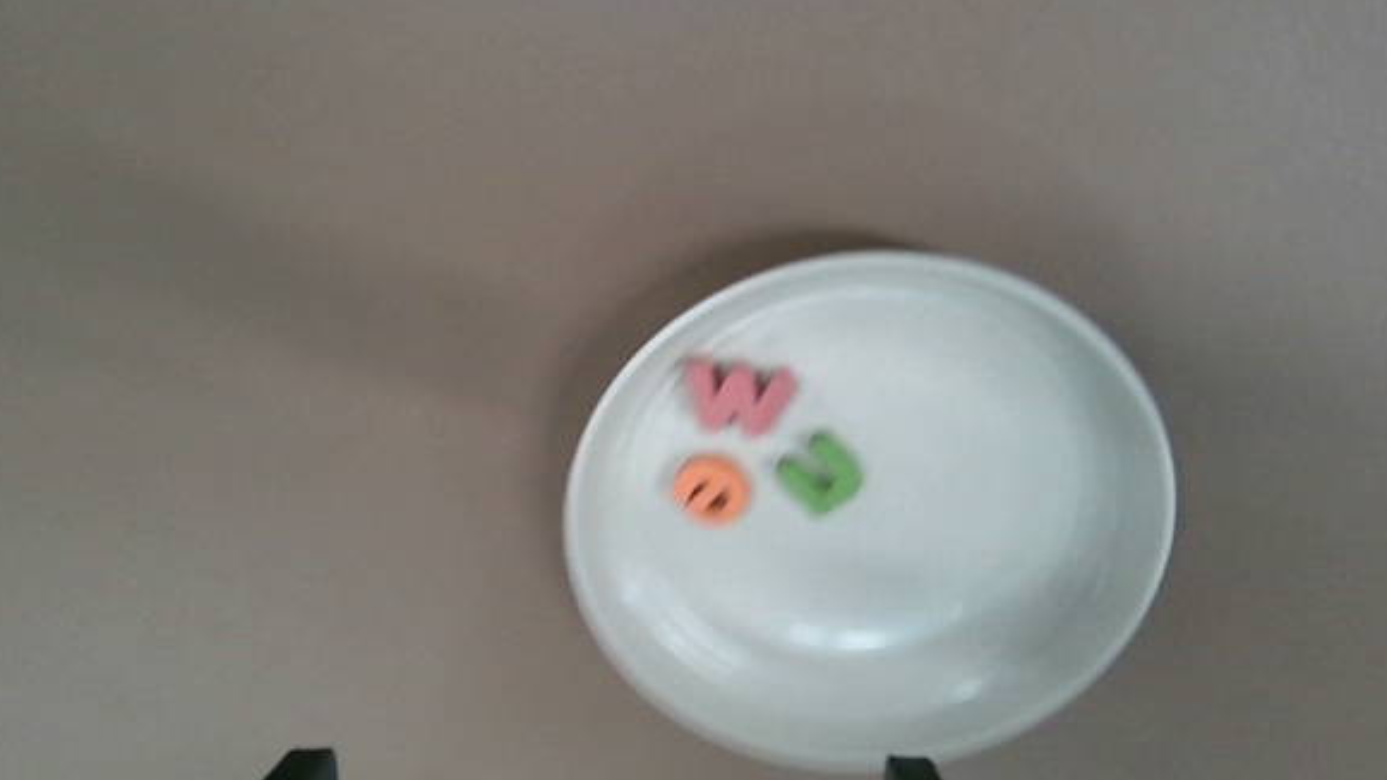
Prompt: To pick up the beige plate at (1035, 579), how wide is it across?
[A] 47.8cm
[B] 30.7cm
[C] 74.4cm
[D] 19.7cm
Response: D

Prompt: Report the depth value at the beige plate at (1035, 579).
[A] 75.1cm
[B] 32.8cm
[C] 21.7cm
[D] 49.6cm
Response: B

